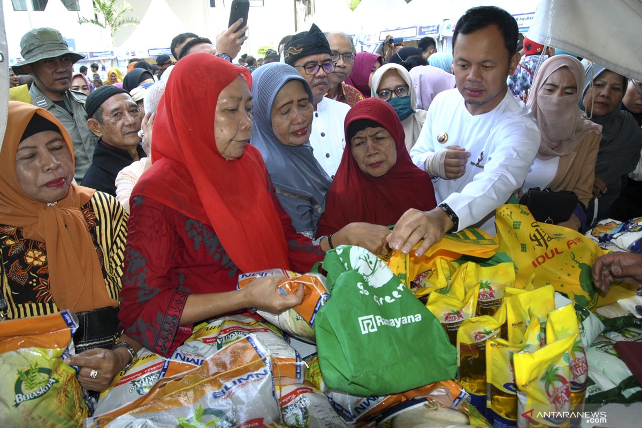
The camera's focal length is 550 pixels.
Prompt: Give me the width of the woman in red hijab at column 204, row 212, please. Tell me briefly.
Response: Approximately 0.48m.

Prompt: What's the distance from my viewpoint to the yellow plastic bag at column 552, row 257? Tell me briefly.
Response: 1.37m, roughly.

Prompt: Give me the depth of the woman wearing face mask at column 563, row 134. Tell me briefly.
Response: Depth: 2.11m.

Prompt: Measure longest side of the camouflage bucket hat. Tell me briefly.
Response: 0.32m.

Prompt: Estimate how far the woman in red hijab at column 204, row 212 lies from the eyeglasses at column 316, row 67 in the physical scene. Answer in a sentence.
Response: My estimate is 1.02m.

Prompt: What's the span of the eyeglasses at column 316, row 67 along its longest direction? Tell me briefly.
Response: Roughly 0.16m.

Prompt: Not the pixel distance, the real one: how far is the woman wearing face mask at column 563, row 134 from the yellow plastic bag at column 552, row 257? Tell me briefly.
Response: Approximately 0.92m.

